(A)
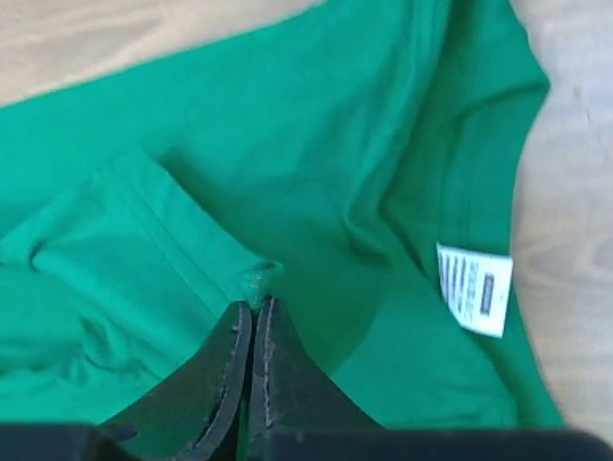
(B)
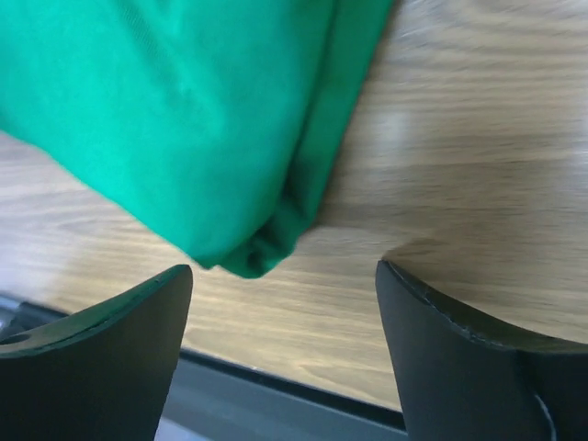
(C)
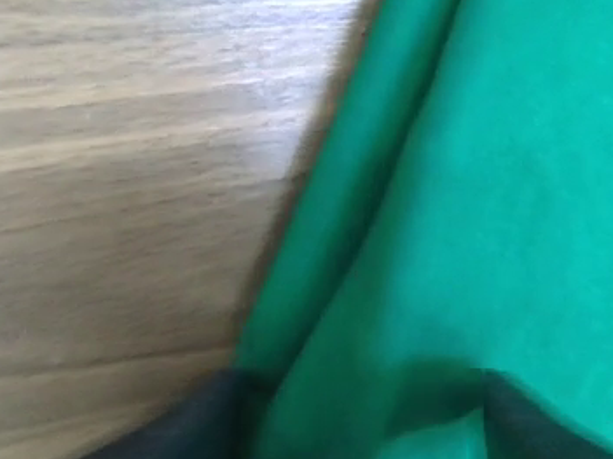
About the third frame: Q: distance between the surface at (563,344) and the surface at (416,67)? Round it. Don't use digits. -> Seven centimetres.
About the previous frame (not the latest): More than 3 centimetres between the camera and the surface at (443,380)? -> Yes.
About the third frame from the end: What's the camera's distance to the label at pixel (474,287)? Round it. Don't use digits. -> Twenty-five centimetres.
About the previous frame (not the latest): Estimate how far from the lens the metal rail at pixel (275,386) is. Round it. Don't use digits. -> Twenty-five centimetres.
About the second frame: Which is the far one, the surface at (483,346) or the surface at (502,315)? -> The surface at (502,315).
